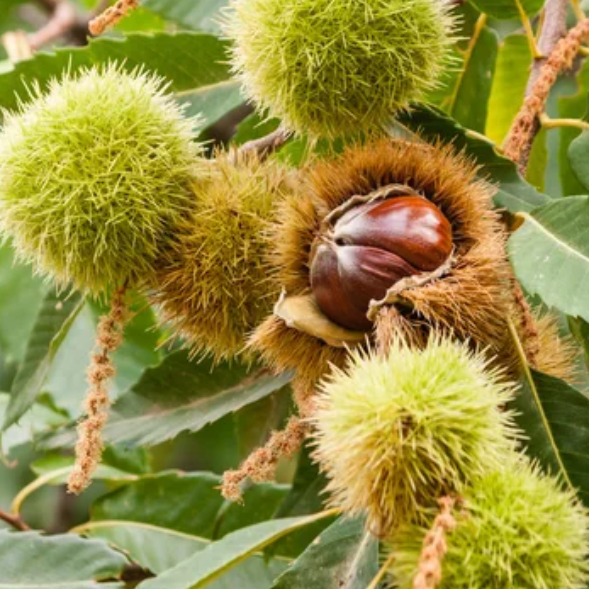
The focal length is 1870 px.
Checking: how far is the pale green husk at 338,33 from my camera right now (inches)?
20.9 inches.
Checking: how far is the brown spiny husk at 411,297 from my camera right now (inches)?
20.2 inches.
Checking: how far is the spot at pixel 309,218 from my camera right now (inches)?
21.5 inches.
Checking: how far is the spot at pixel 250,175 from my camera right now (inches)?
22.4 inches.
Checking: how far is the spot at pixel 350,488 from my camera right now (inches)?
18.9 inches.
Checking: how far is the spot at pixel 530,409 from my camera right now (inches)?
21.1 inches.
